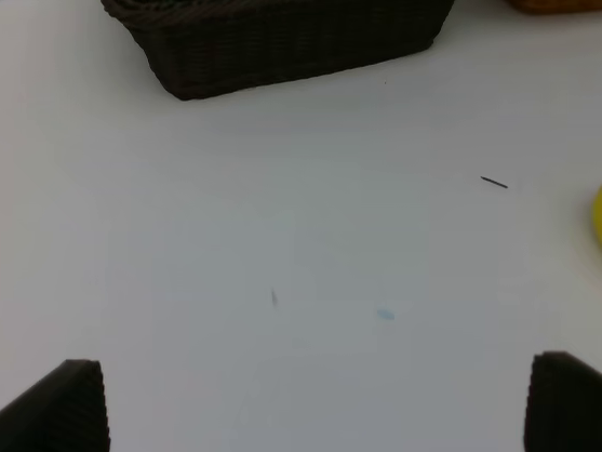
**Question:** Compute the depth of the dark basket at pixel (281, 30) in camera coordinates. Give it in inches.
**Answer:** 19.3 inches

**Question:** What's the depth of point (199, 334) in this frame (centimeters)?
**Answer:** 41.0 centimeters

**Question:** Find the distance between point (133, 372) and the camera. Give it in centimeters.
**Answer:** 39.5 centimeters

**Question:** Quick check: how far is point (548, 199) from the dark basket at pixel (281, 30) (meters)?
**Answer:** 0.232 meters

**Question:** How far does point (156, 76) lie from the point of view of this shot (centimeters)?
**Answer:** 52.2 centimeters

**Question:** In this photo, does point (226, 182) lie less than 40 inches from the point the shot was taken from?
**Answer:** Yes

